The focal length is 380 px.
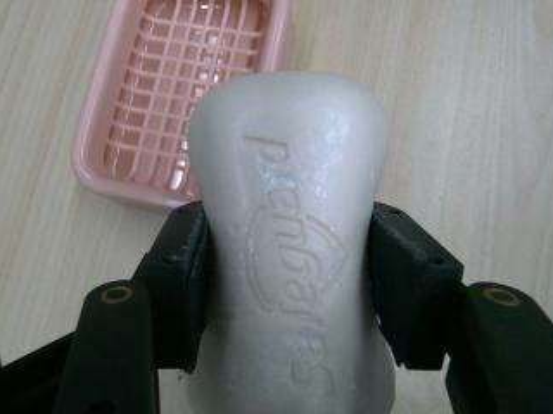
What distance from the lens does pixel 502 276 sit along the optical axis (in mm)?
181

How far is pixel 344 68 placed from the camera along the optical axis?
0.652 feet

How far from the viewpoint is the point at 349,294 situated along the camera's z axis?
74mm

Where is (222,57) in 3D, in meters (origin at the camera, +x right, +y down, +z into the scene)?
(-0.028, -0.077, 0.191)

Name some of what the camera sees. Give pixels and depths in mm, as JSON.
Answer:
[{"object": "pink soap dish", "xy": [182, 95], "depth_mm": 188}]

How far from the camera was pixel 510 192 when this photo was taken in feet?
0.61

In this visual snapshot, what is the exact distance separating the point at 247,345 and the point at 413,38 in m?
0.19

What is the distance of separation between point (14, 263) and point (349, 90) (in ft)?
0.67

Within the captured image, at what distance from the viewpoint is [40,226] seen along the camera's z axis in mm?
196

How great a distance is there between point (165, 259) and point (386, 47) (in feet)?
0.59

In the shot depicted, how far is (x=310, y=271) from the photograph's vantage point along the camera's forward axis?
7.1cm

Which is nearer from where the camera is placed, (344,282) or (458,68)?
(344,282)

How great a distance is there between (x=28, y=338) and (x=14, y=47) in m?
0.17

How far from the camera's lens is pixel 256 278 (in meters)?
0.07

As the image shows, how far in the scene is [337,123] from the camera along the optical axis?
0.246 feet

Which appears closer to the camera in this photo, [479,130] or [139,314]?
[139,314]

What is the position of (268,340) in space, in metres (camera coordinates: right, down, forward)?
(-0.002, 0.025, 0.069)
